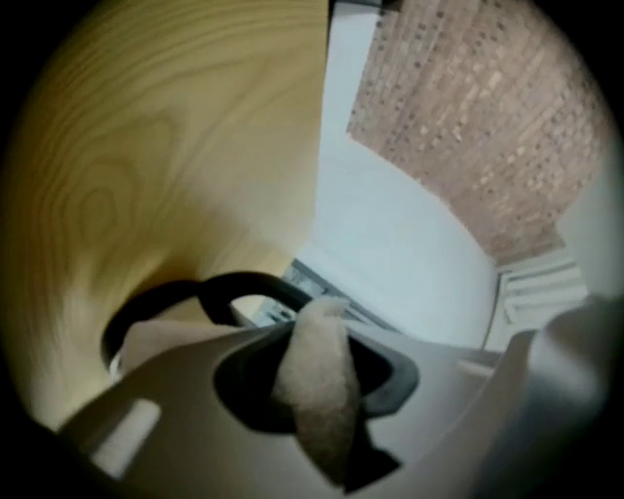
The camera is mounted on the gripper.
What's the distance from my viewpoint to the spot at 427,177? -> about 100.3 centimeters
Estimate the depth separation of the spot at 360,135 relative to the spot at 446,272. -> about 16.4 centimeters
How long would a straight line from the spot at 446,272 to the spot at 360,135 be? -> about 133.6 centimeters
